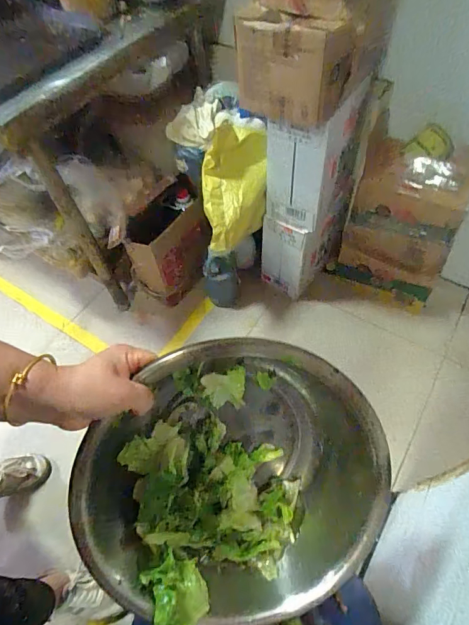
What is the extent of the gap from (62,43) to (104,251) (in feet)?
1.849

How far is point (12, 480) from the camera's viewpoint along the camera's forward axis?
3.500 feet

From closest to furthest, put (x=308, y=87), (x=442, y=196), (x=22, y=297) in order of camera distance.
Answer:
(x=308, y=87) < (x=442, y=196) < (x=22, y=297)

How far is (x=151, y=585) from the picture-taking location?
17.74 inches

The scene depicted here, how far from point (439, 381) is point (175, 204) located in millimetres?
1033

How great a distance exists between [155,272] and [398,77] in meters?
0.898

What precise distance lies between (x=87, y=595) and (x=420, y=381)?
3.642ft

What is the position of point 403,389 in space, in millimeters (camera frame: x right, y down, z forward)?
(557, 254, 1265)

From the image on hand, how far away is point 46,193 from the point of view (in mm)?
1146

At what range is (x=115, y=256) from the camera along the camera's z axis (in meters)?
1.226

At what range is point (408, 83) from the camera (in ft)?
3.331

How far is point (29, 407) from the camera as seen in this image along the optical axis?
347 millimetres

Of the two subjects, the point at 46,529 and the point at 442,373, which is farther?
the point at 442,373

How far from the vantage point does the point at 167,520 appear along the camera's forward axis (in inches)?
19.56

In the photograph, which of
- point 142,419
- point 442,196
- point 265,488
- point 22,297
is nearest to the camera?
point 142,419

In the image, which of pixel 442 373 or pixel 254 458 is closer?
pixel 254 458

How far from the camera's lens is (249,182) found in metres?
1.090

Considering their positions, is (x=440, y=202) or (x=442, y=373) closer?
(x=440, y=202)

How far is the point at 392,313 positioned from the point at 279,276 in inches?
17.24

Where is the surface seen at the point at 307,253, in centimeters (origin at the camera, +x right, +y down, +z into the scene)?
(26.2, -21.4, 137.1)

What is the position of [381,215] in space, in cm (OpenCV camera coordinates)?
(43.7, -28.7, 113.1)

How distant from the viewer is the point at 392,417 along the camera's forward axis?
120.8 cm

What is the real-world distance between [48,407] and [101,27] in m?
1.012
